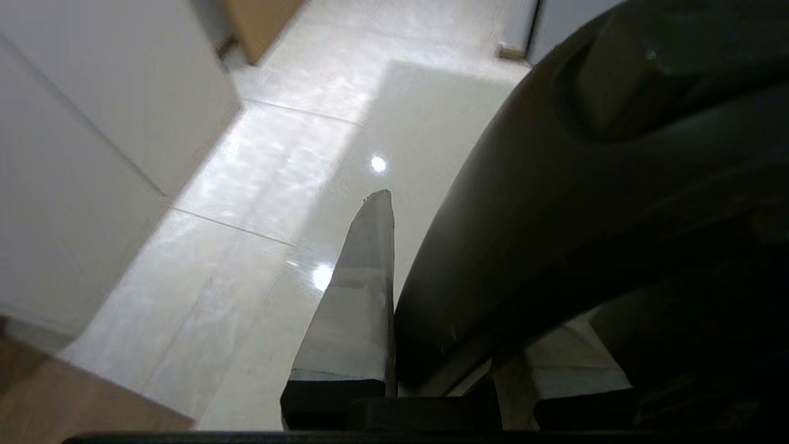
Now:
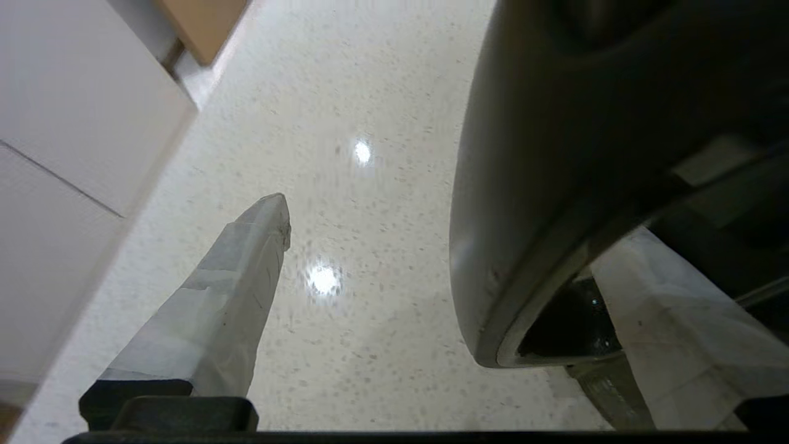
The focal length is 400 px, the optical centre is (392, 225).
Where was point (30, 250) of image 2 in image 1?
[91, 214]
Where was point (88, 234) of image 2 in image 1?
[136, 206]
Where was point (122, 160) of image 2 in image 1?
[175, 143]
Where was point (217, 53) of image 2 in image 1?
[263, 54]
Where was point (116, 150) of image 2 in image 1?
[171, 135]
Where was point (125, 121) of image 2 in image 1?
[183, 109]
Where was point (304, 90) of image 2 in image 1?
[407, 163]
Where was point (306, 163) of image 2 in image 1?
[409, 219]
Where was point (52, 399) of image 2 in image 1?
[239, 352]
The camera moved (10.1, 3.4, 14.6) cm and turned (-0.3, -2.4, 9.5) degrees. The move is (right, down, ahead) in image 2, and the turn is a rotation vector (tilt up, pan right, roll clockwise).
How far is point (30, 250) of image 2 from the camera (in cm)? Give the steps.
Same point in image 1: (91, 214)
Lens distortion: small
With the camera's turn undone = (91, 214) rotated by (0.3, 2.4, -9.5) degrees = (118, 259)
Parallax in x = 118 - 30 = 88 px
Pixels from centre = 118 - 392 = -274 px
Depth = (focal length × move right - pixels from centre × move ahead) / parallax = (400 × 10.1 - (-274) × 14.6) / 88 = (4040 - (-4000.4)) / 88 = 8040.4 / 88 = 91.4 cm
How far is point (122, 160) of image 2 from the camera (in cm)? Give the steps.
Same point in image 1: (175, 143)
Lens distortion: small
With the camera's turn undone = (175, 143) rotated by (0.3, 2.4, -9.5) degrees = (186, 177)
Parallax in x = 186 - 122 = 64 px
Pixels from centre = 186 - 392 = -206 px
Depth = (focal length × move right - pixels from centre × move ahead) / parallax = (400 × 10.1 - (-206) × 14.6) / 64 = (4040 - (-3007.6)) / 64 = 7047.6 / 64 = 110.1 cm
